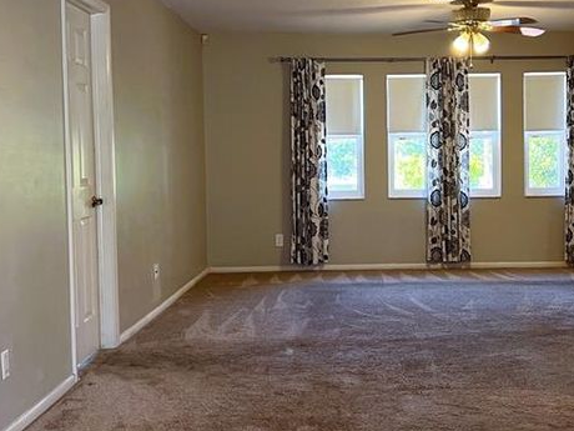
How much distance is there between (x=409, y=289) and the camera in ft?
22.6

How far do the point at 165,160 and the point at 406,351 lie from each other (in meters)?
2.81

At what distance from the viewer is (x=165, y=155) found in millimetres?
6549

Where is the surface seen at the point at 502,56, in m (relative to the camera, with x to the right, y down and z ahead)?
(2.26, -1.67, 7.94)

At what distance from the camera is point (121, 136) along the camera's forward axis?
5.32m

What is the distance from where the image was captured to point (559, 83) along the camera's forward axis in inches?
314

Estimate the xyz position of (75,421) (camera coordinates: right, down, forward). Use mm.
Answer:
(-939, 924, 3701)

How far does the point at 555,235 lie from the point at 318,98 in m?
2.90

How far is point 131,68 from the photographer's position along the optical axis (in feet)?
18.3

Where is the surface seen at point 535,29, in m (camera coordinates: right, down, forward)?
(1.94, -1.45, 5.85)

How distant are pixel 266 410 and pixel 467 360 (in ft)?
4.47

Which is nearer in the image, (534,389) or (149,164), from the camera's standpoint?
(534,389)

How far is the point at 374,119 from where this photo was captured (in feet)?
26.8

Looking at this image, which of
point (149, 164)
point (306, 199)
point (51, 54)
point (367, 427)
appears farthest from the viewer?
point (306, 199)

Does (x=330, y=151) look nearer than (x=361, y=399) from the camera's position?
No

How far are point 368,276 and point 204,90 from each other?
2572 mm

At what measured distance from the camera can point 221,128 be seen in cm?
826

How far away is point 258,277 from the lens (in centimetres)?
787

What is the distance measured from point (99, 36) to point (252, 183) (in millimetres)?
3441

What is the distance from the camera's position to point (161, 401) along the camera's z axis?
3950 mm

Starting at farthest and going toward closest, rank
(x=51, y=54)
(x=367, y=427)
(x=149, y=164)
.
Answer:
(x=149, y=164) → (x=51, y=54) → (x=367, y=427)

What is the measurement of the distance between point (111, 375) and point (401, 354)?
165cm
